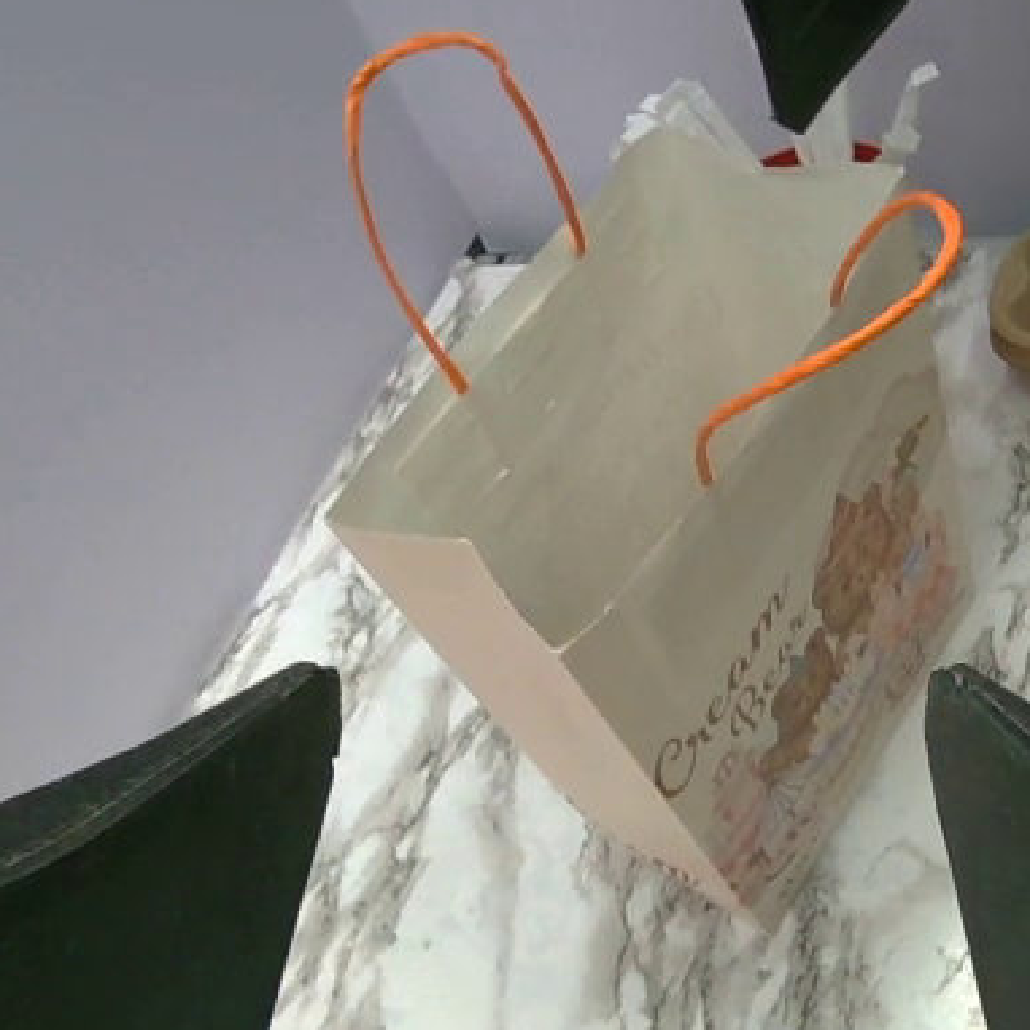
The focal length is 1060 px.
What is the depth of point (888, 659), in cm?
48.5
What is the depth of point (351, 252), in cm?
80.9
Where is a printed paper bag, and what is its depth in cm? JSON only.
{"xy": [686, 583], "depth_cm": 32.0}
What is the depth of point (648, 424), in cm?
46.7
